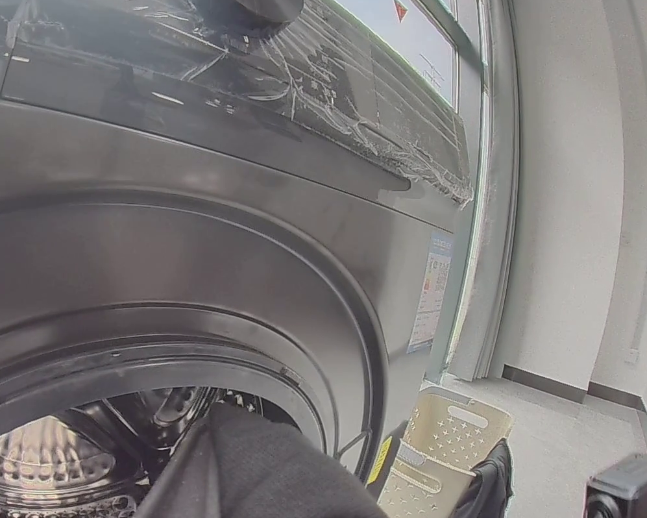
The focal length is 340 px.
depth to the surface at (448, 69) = 75.4 inches
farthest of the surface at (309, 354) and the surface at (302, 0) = the surface at (309, 354)
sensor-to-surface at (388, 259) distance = 9.8 inches
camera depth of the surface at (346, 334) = 9.4 inches
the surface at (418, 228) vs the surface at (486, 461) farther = the surface at (486, 461)
